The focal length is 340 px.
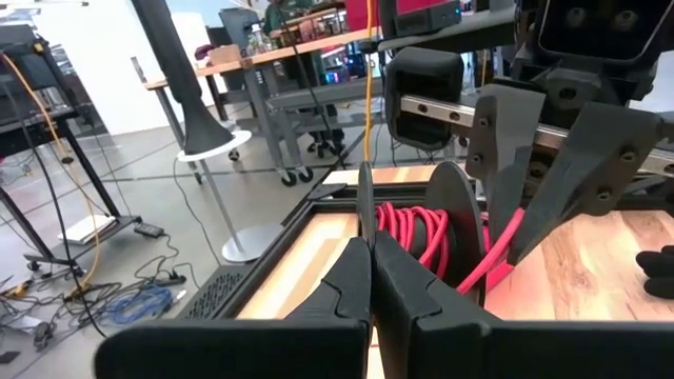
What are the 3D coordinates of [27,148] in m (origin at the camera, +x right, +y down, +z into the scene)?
(-1.867, -0.263, 2.019)

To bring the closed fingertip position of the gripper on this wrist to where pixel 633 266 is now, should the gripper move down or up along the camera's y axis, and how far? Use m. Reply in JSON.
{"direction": "down", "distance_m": 0.061}

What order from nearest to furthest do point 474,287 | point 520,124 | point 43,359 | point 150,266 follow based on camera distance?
1. point 474,287
2. point 520,124
3. point 43,359
4. point 150,266

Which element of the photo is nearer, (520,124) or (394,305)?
(394,305)

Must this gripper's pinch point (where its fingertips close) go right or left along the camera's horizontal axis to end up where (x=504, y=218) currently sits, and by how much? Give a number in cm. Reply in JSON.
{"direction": "right", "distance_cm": 5.7}

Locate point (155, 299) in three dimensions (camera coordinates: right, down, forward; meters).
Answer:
(-0.975, 0.564, 1.789)

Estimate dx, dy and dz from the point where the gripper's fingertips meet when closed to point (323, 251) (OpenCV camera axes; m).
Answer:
(-0.034, 0.070, 0.413)

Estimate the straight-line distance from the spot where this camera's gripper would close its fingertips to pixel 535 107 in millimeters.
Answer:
108

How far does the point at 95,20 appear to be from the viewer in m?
4.634

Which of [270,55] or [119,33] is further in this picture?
[119,33]

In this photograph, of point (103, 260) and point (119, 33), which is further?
point (119, 33)

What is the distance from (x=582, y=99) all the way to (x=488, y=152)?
0.047m

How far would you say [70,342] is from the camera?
1.637 m

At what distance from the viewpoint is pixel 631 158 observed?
0.144 m

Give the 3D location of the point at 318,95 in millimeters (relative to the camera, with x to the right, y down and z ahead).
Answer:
(-143, -661, 2308)

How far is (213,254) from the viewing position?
6.813 ft

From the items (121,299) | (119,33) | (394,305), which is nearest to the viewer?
(394,305)

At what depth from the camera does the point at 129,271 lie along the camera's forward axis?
6.976 ft

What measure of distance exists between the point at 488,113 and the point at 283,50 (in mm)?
2203

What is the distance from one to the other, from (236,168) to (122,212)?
1065 mm

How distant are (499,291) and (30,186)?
424.2 cm

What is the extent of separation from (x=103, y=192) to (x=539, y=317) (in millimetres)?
2976

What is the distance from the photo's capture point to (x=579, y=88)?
0.156 m

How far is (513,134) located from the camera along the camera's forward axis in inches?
6.20

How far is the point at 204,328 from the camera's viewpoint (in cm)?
3.4

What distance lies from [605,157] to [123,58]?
611.5cm

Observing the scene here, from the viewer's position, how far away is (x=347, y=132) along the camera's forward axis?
3.442 m
